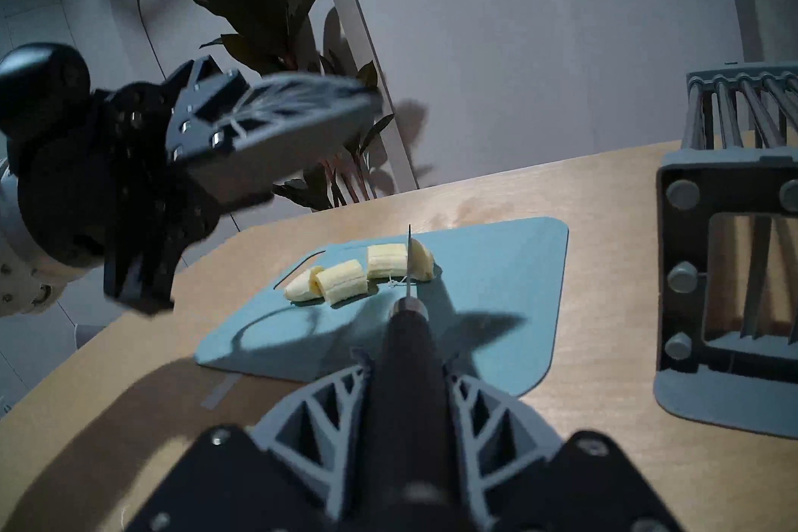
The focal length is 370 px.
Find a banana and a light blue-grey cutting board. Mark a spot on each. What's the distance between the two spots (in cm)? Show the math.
Banana: pixel (342, 282), depth ≈ 27.6 cm
Light blue-grey cutting board: pixel (490, 297), depth ≈ 23.1 cm
Gap across the image ≈ 10.1 cm
Depth gap = 27.6 − 23.1 = 4.5 cm
Distance = √(gap across the image² + depth gap²) = √(10.1² + 4.5²) = 11.1 cm
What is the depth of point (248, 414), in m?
0.208
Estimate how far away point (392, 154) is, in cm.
157.2
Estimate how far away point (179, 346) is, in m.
0.324
